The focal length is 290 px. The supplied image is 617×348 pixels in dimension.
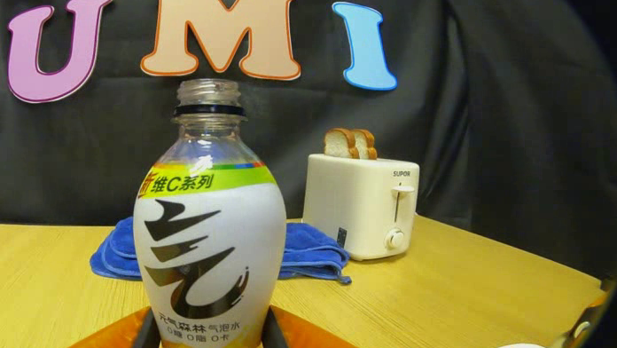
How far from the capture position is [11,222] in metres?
0.345

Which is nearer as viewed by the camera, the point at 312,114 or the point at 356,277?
the point at 356,277

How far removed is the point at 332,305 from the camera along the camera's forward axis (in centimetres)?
28.1

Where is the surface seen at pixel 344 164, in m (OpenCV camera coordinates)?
(0.055, -0.016, 0.427)

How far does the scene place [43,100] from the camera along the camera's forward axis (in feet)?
1.209

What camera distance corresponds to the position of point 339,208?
1.428ft

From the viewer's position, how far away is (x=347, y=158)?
0.434 m

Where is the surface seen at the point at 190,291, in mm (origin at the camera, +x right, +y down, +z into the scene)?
(-40, 48, 87)

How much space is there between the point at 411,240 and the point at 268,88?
0.460 metres

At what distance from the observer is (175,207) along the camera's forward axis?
0.273 feet

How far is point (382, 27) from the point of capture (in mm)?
730

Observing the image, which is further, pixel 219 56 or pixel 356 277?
pixel 219 56

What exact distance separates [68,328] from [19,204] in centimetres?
45.2

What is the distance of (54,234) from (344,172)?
1.655 feet

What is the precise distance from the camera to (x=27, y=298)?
0.156m

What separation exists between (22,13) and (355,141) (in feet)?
2.670

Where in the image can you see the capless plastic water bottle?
(210, 255)

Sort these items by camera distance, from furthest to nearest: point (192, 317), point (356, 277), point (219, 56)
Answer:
point (219, 56) > point (356, 277) > point (192, 317)
